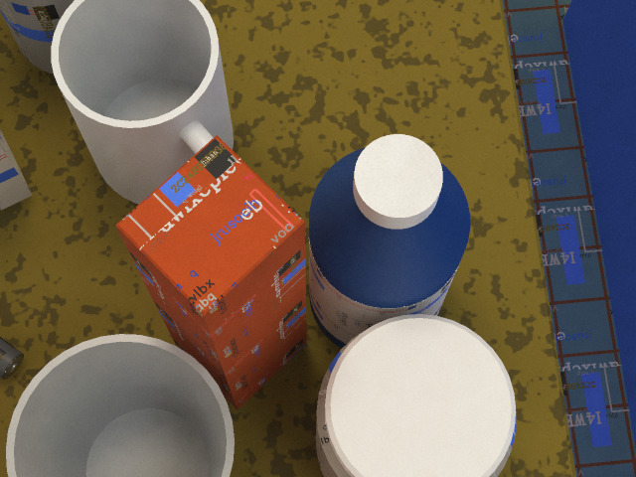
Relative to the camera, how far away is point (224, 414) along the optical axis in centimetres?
47.2

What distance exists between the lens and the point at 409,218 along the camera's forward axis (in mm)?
418

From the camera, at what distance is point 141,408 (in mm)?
555

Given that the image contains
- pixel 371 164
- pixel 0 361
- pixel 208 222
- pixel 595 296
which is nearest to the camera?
pixel 208 222

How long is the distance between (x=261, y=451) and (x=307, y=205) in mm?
117

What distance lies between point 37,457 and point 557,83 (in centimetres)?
104.9

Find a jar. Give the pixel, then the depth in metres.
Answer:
(415, 403), 0.460 metres

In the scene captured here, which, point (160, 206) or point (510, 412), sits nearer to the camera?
point (160, 206)

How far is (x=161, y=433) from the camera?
0.552 meters

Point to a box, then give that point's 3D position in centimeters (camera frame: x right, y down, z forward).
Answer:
(224, 268), at (-2.9, 0.9, 38.4)

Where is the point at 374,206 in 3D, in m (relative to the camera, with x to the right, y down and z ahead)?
(0.019, -0.011, 0.417)

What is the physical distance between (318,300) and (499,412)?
10.2 centimetres

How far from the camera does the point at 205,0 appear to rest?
2.028 feet

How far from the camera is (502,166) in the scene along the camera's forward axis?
59.4 centimetres

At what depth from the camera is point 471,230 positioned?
0.585 metres

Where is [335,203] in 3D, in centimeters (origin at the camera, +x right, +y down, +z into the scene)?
(0.6, -1.3, 45.1)

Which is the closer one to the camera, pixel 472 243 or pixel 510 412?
pixel 510 412

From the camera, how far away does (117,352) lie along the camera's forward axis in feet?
1.607

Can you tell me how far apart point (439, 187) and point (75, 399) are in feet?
0.614
